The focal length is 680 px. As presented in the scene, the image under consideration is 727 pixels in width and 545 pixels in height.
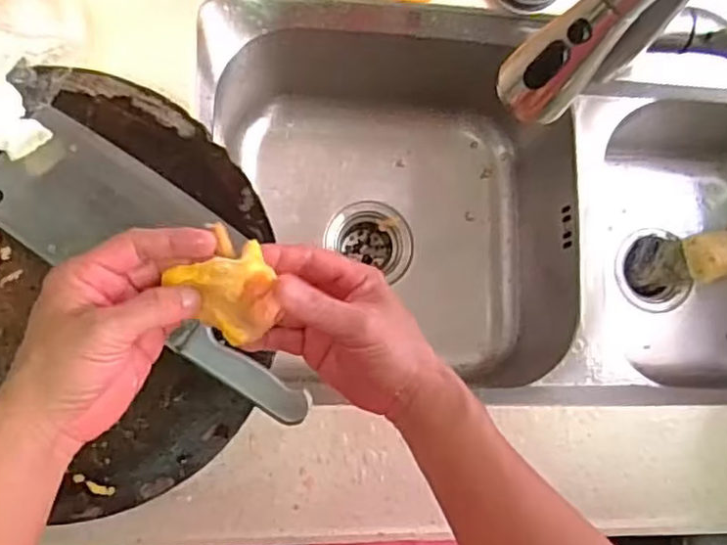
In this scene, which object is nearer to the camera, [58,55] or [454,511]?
[454,511]

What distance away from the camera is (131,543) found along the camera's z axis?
1.787 ft

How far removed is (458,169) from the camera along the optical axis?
0.896 m

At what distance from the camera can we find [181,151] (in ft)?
1.885

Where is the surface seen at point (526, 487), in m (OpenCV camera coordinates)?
(0.102, 0.135, 0.412)

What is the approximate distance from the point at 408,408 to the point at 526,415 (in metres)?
0.227

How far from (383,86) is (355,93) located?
3.5 cm

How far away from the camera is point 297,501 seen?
582 mm

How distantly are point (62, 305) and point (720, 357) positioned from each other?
0.811 m

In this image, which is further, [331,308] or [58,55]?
[58,55]

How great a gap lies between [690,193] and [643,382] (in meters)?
0.354

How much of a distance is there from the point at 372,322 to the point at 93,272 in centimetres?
16.3

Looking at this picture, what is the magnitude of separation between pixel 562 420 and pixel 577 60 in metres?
0.350

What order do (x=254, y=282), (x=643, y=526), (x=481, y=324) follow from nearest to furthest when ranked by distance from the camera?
(x=254, y=282)
(x=643, y=526)
(x=481, y=324)

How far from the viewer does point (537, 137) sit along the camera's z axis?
811 mm

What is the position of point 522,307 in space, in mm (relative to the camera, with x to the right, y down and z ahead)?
(194, 46, 826)

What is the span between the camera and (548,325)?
2.466 feet

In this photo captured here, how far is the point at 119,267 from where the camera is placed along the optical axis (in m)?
0.388

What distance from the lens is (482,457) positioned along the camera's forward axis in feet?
1.358

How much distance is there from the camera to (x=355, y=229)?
91.2cm

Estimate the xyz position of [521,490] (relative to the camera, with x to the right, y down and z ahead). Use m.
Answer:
(0.098, 0.136, 0.410)

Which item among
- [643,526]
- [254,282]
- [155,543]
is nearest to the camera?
[254,282]
